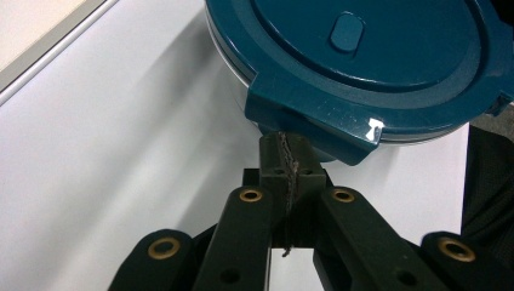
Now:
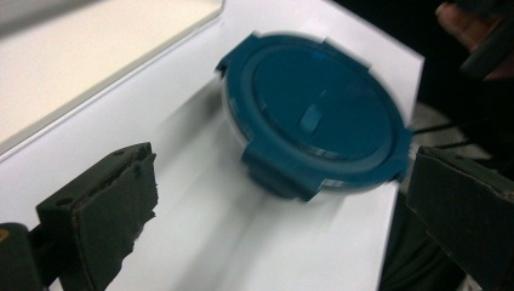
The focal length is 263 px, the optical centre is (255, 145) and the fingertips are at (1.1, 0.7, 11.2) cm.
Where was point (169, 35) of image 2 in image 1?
out of view
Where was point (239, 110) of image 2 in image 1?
[232, 35]
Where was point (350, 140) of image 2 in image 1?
[416, 54]
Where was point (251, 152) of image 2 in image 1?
[260, 94]
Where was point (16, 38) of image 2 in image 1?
out of view
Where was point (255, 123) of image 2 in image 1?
[259, 50]
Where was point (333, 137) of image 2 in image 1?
[386, 57]
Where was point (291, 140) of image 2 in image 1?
[320, 69]
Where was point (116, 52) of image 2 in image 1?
out of view
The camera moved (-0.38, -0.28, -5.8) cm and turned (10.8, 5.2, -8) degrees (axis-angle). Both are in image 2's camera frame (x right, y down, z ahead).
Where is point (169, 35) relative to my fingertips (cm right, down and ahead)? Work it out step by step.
In image 1: out of view, so can't triangulate
Estimated depth: about 26.8 cm
Right of the camera = (x - centre x) * depth / focal length = (169 - 255) * 26.8 / 263 = -8.8 cm
Down from the camera = (y - centre y) * depth / focal length = (35 - 145) * 26.8 / 263 = -11.2 cm
Offset = (right, down, depth) - fingertips = (-8.8, -11.2, 26.8) - (1.1, 0.7, 11.2) = (-9.9, -11.9, 15.6) cm
Between the fingers? no
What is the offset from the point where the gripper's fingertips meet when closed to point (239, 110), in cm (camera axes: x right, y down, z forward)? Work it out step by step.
In image 1: (232, 35)
Lens distortion: small
With the camera's turn undone = (232, 35) rotated by (-10.8, -5.2, 8) degrees = (221, 85)
Shift in y = 85 - 110 = -25 px
Pixels from centre = 85 - 145 = -60 px
Depth = (focal length * move down - pixels from centre * move ahead) / shift = (263 * (-0.28) - (-60) * (-5.8)) / (-25) = (-73.64 - 348) / (-25) = -421.64 / (-25) = 16.9 cm
Right of the camera = (x - centre x) * depth / focal length = (239 - 255) * 16.9 / 263 = -1.0 cm
Down from the camera = (y - centre y) * depth / focal length = (110 - 145) * 16.9 / 263 = -2.2 cm
Offset = (right, down, depth) - fingertips = (-1.0, -2.2, 16.9) - (1.1, 0.7, 11.2) = (-2.1, -2.9, 5.7) cm
Between the fingers? no
